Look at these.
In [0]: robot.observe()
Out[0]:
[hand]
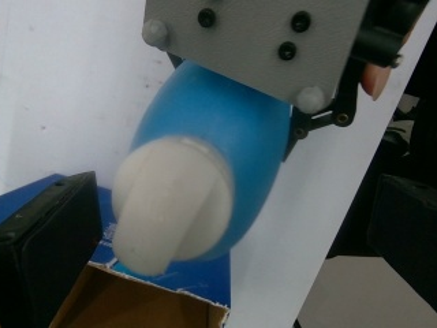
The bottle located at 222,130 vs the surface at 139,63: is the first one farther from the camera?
no
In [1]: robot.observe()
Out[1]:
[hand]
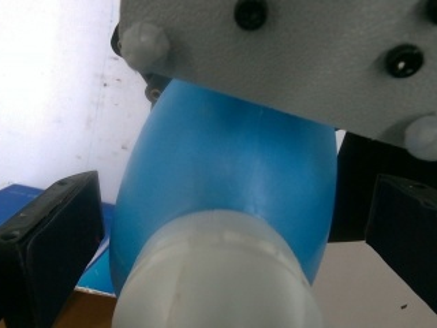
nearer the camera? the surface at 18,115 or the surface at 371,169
the surface at 18,115
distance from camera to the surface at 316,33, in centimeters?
approximately 4.1 cm
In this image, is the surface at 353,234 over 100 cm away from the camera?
no
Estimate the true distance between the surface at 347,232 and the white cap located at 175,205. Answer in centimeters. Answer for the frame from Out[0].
approximately 48.4 cm
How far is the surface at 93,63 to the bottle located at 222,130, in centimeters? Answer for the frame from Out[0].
approximately 33.6 cm
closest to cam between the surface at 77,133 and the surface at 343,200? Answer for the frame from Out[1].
the surface at 77,133
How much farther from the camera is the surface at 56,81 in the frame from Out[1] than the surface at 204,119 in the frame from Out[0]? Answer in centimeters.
25.4 cm
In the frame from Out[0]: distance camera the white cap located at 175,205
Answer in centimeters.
approximately 6.3 cm
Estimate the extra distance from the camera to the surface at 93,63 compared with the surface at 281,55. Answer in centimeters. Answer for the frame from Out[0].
approximately 29.1 cm
